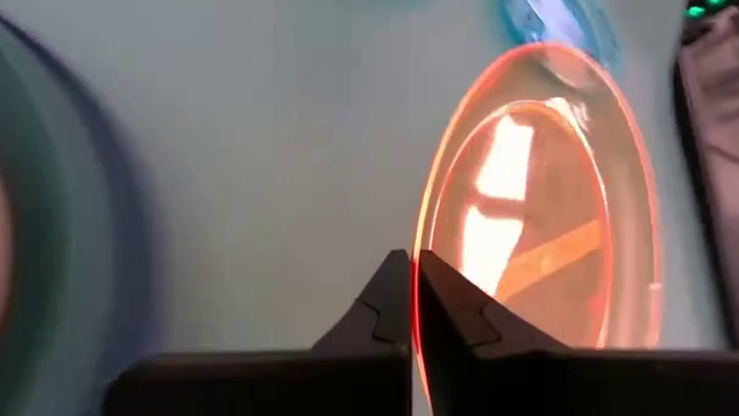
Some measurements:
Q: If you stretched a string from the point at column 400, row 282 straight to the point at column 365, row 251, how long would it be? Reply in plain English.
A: Approximately 0.122 m.
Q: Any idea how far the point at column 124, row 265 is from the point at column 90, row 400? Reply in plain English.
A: I get 0.048 m.
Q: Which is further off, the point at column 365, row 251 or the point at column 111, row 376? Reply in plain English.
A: My answer is the point at column 365, row 251.
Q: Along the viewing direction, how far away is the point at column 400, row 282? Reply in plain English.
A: I'd estimate 0.083 m.
